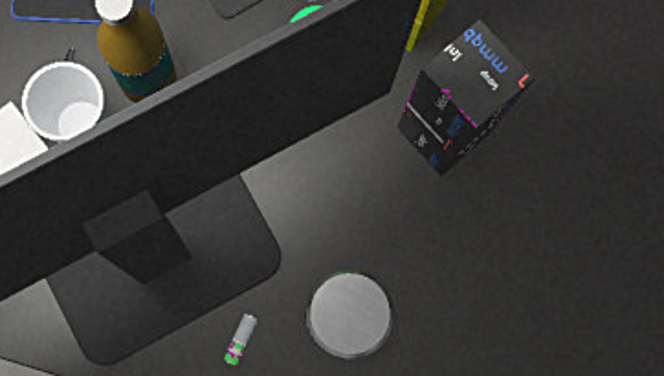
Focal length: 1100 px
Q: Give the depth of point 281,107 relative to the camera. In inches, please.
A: 32.3 inches
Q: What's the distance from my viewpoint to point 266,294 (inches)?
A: 43.4 inches
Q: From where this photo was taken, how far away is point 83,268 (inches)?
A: 42.8 inches
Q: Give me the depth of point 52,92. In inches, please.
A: 42.3 inches
